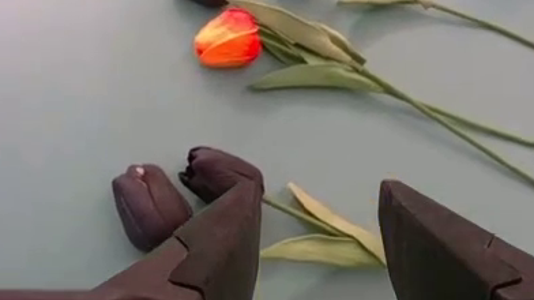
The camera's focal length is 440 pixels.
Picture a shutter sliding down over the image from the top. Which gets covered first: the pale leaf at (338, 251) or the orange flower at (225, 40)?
the orange flower

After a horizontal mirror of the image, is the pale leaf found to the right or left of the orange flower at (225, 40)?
left

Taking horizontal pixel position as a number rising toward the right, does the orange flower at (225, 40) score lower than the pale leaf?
yes

